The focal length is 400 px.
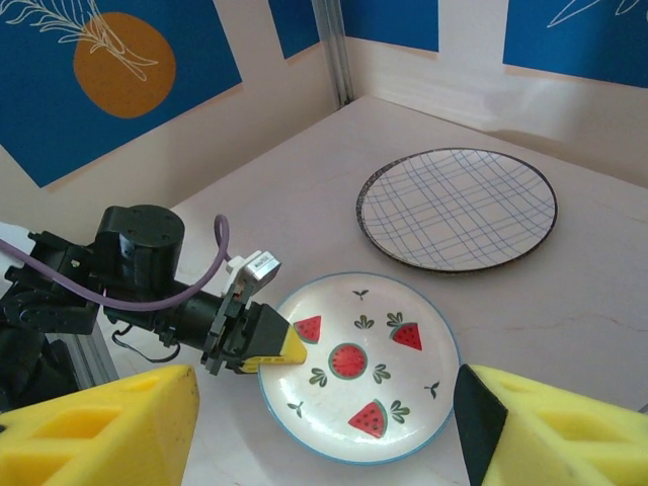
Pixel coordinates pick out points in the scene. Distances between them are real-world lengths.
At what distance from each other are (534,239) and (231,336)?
14.85 inches

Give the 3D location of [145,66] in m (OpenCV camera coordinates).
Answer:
(-0.303, -0.303, 0.677)

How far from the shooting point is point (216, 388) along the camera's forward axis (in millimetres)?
472

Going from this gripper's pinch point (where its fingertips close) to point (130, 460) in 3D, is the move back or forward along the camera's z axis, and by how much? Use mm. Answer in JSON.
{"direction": "back", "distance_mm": 30}

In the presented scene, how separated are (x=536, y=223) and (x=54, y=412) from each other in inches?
21.51

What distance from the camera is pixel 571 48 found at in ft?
1.75

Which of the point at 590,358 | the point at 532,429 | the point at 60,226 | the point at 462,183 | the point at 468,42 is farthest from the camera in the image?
the point at 60,226

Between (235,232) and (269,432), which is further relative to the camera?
(235,232)

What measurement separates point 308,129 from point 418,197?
1.222 ft

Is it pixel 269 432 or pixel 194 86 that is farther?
pixel 194 86

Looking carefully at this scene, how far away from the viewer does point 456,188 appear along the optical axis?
592 mm

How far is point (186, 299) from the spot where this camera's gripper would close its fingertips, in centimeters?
29.2

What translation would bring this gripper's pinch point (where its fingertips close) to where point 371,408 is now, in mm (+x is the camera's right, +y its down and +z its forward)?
(47, 129, 296)

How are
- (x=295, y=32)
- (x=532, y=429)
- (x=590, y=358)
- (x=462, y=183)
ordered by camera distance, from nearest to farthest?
(x=532, y=429), (x=590, y=358), (x=462, y=183), (x=295, y=32)

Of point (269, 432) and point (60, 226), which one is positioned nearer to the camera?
point (269, 432)

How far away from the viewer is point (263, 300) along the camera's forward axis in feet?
1.81

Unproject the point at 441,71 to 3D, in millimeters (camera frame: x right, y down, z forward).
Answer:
(218, -312, 720)

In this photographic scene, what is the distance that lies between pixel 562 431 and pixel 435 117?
0.79 m

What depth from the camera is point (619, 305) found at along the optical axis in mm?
436

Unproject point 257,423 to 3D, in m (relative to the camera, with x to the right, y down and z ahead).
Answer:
(-0.070, 0.197, 0.431)

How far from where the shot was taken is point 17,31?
0.56 meters

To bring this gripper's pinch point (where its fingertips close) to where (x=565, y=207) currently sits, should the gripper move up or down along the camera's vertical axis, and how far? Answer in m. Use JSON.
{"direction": "up", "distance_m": 0.084}

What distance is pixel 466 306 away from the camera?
0.48m

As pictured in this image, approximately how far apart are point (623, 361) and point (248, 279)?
39.0cm

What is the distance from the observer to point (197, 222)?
71.5 cm

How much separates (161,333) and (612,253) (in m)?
0.53

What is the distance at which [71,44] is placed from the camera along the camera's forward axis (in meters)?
0.60
